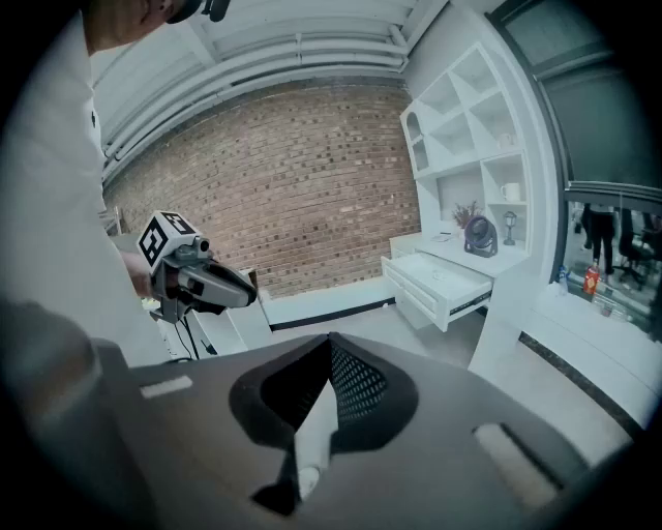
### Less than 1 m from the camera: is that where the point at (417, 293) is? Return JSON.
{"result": true}

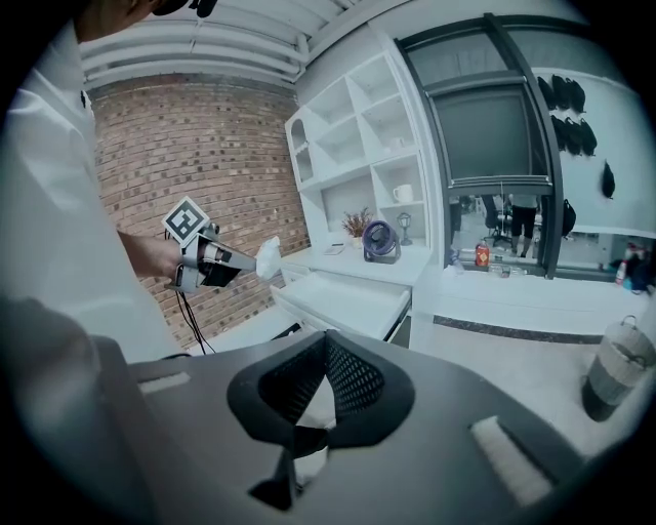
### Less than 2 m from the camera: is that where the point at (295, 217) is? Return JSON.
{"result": true}

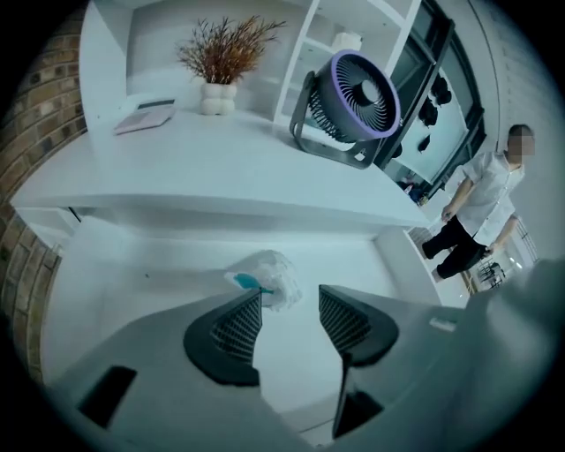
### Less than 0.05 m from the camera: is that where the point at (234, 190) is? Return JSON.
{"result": false}

